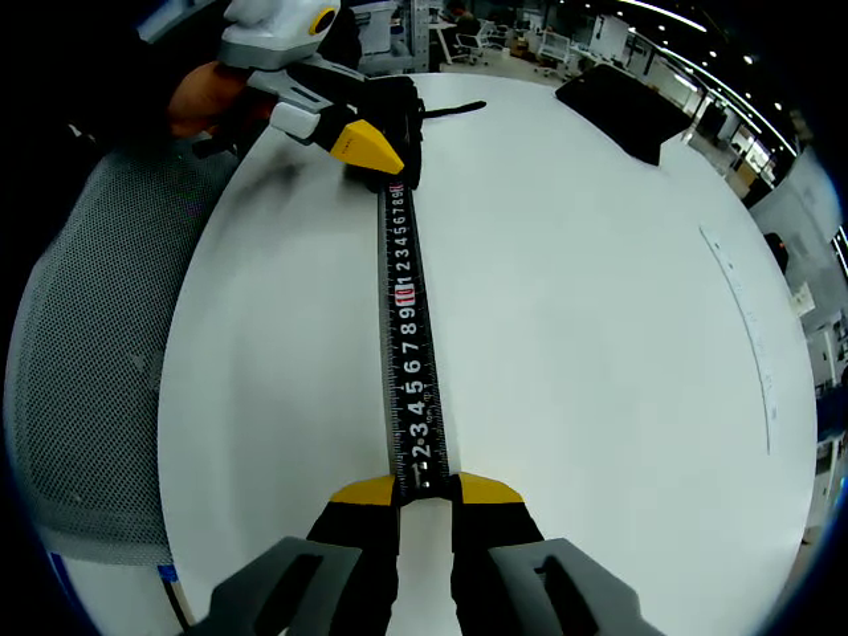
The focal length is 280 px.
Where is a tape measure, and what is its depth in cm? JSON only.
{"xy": [411, 380], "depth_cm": 12.0}
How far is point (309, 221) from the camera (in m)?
0.189
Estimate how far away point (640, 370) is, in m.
0.144
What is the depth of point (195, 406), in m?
0.137
